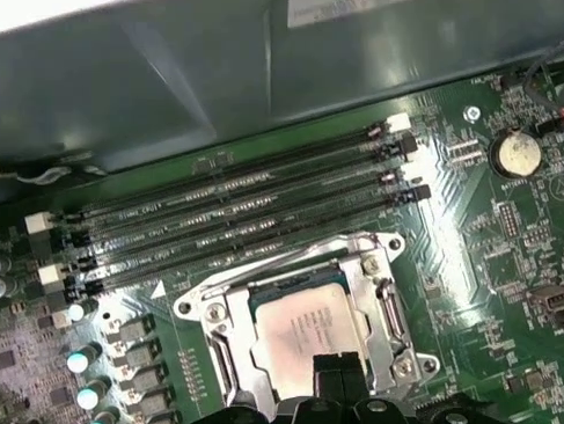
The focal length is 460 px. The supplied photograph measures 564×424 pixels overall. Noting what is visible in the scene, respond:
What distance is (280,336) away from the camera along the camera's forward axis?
19.2 centimetres

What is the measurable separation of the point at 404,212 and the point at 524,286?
2.57 inches

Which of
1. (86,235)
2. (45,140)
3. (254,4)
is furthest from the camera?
(86,235)

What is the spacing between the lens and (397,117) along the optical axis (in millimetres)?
185

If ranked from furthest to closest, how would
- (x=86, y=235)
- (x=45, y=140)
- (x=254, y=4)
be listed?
1. (x=86, y=235)
2. (x=45, y=140)
3. (x=254, y=4)

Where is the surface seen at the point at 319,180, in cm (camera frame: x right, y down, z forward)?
(1.6, -1.4, 20.0)

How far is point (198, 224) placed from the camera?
198 millimetres

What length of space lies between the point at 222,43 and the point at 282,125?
10.0 centimetres

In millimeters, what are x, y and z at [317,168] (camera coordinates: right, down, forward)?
(16, -19, 199)

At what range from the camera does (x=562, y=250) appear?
0.204m

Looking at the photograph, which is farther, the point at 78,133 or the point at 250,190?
the point at 250,190

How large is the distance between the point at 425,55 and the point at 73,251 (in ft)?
0.502

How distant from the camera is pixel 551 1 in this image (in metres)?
0.132

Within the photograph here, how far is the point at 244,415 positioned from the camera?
10.7 cm

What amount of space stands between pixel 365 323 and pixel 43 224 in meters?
0.133

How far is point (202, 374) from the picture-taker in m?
0.198

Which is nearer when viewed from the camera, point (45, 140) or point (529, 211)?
point (45, 140)

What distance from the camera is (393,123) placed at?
0.608 ft

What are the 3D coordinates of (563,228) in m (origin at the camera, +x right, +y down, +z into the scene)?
(0.131, 0.008, 0.205)

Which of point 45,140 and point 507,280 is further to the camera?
point 507,280

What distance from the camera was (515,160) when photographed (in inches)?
7.80

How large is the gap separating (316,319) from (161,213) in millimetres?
79

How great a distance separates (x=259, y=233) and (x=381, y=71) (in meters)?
0.084
